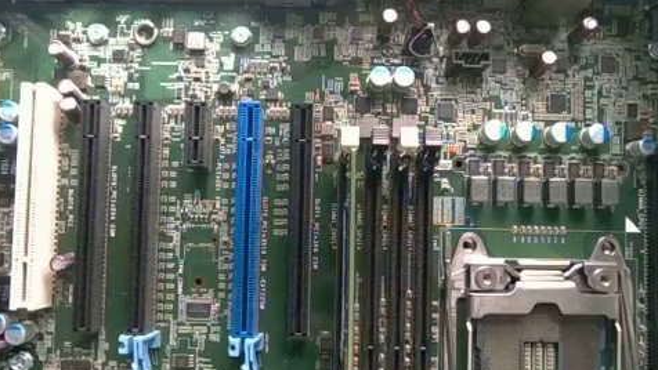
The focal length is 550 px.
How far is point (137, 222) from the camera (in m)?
0.209
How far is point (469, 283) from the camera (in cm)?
21.4
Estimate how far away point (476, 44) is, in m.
0.220
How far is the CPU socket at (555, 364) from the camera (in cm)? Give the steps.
Actual size: about 7.7 cm
Edges: (446, 362), (637, 367)
Size in the image = sqrt((637 - 446)^2 + (367 - 362)^2) = 191 px
Depth = focal length * actual size / size in the image = 550 * 7.7 / 191 = 22.2 cm
